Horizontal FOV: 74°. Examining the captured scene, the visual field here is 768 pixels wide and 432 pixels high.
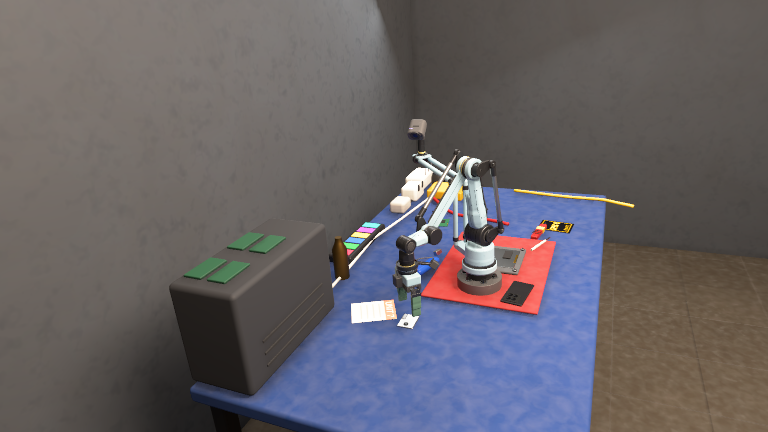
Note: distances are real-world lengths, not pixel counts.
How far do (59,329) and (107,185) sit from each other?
1.472ft

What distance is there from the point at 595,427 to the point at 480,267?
1.061 m

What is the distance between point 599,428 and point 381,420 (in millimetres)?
1398

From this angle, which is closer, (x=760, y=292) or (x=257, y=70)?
(x=257, y=70)

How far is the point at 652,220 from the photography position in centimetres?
368.6

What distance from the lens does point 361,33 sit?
10.194 feet

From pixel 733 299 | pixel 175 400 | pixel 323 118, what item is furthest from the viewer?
pixel 733 299

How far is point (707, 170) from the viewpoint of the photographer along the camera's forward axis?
3.429 metres

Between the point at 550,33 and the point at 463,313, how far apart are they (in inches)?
99.72

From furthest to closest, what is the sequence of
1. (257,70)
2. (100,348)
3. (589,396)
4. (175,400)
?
(257,70) → (175,400) → (100,348) → (589,396)

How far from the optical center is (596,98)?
3530mm

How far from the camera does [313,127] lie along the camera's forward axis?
2.699 m

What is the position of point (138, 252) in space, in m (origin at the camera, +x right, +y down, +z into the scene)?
(-0.832, 0.124, 1.738)

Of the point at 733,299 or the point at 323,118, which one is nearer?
the point at 323,118

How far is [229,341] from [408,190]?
150.2 cm

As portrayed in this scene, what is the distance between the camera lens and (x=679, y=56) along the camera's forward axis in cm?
325.1

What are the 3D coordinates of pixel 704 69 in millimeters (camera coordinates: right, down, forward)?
(2016, -921, 3225)

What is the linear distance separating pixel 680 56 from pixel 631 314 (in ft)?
5.458

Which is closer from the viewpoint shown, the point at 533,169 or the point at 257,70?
the point at 257,70

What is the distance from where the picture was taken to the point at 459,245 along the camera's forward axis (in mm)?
1962

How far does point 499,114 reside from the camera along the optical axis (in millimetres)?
3831

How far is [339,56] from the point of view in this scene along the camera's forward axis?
2.885 metres

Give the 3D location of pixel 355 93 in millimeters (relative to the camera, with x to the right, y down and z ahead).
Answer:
(-173, -742, 3107)
